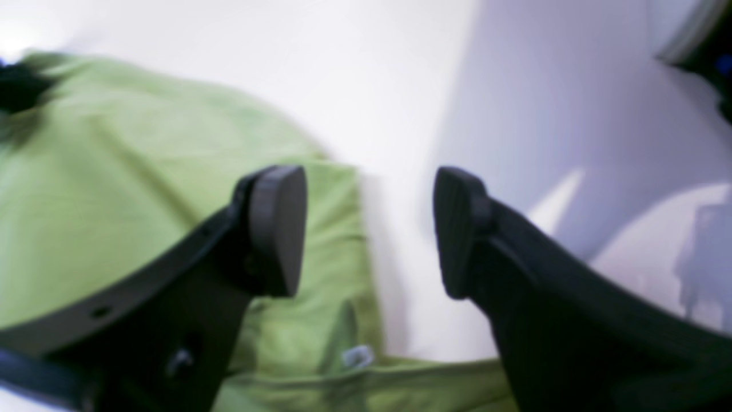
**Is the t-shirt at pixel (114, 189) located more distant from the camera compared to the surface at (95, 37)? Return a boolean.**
False

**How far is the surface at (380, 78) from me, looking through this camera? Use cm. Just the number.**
28.1

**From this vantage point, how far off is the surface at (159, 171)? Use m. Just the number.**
0.265

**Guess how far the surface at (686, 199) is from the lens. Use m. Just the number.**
0.235

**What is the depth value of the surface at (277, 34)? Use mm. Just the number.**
303

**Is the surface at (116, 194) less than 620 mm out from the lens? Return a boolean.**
True

